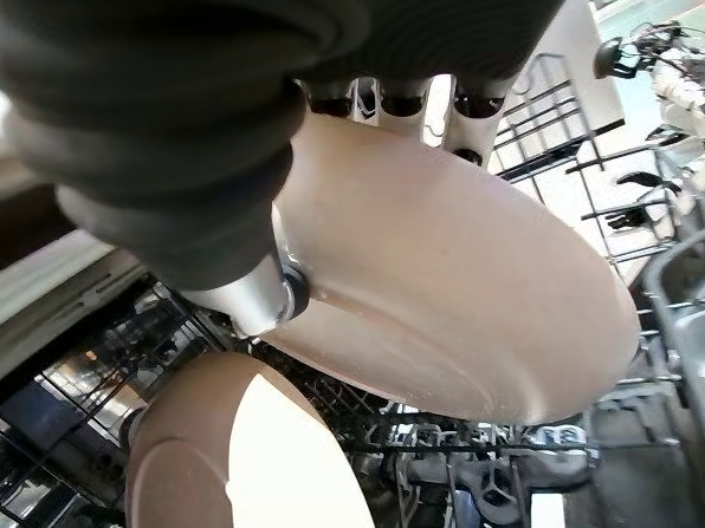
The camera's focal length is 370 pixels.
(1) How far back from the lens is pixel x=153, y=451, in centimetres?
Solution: 20.9 centimetres
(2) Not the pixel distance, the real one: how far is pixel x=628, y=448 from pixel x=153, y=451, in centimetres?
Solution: 27.0 centimetres
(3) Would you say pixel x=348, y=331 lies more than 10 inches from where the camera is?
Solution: No
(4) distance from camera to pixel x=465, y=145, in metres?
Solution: 0.130 metres
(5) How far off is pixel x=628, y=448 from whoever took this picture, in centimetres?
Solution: 21.1 centimetres
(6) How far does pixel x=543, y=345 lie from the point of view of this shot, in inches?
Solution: 4.0 inches
